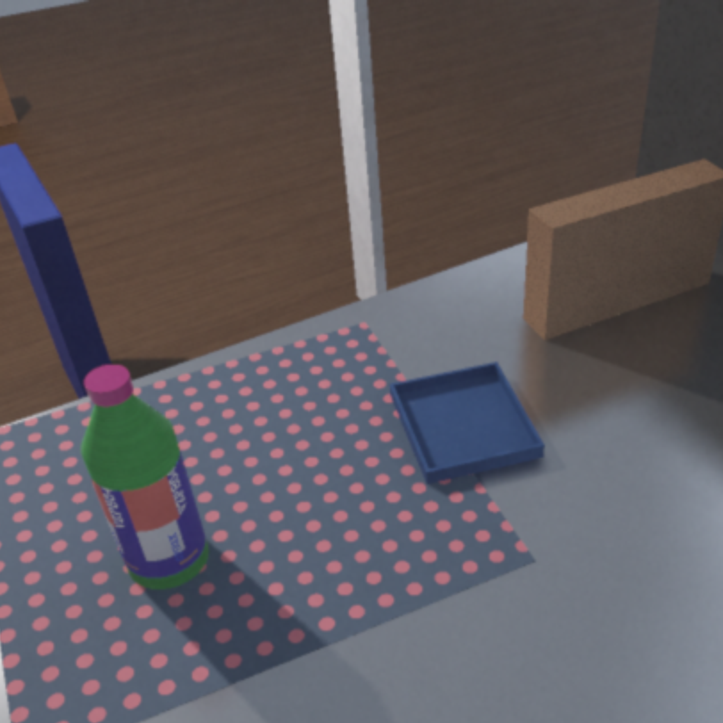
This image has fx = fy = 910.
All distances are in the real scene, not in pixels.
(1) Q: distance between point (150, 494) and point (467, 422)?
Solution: Approx. 31.9 cm
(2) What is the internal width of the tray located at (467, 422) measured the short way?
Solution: Approx. 10.6 cm
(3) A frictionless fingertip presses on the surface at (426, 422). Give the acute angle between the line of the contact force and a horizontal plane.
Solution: Approx. 90 degrees
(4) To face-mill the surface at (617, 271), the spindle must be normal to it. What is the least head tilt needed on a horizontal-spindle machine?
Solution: Approx. 0 degrees
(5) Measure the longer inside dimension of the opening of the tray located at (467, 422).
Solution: Approx. 12.2 cm
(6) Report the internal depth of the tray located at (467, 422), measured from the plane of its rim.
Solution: Approx. 1.2 cm
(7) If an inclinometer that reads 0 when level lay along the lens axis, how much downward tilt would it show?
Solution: Approx. 38 degrees
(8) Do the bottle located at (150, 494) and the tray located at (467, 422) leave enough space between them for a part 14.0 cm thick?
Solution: Yes
